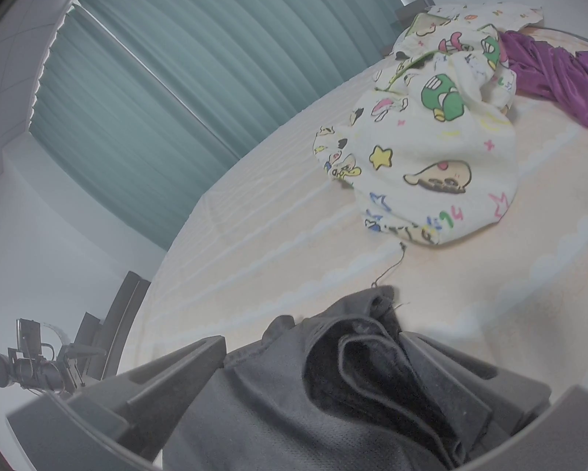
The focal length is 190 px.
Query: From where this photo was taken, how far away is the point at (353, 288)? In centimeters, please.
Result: The point at (353, 288) sits about 14.6 cm away.
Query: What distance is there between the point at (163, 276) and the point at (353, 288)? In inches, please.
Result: I get 31.2 in.
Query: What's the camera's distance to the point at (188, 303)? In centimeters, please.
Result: 34.6 cm, roughly.
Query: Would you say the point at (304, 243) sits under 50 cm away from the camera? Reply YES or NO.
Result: YES.
